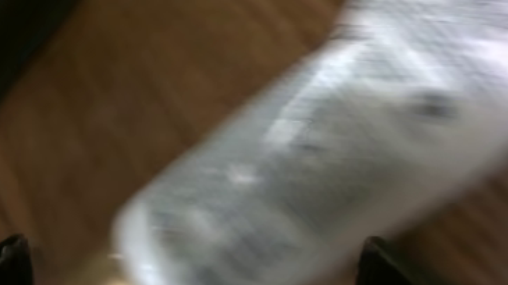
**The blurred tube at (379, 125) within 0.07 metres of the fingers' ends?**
yes

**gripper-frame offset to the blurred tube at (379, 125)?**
right 0.044 metres, up 0.021 metres and forward 0.021 metres

